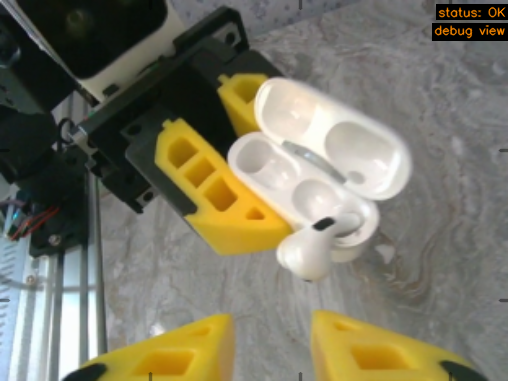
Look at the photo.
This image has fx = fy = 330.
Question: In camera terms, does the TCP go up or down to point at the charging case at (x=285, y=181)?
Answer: up

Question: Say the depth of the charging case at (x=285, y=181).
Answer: 10.9 cm

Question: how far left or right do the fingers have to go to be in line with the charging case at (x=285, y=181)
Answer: 0.4 cm right

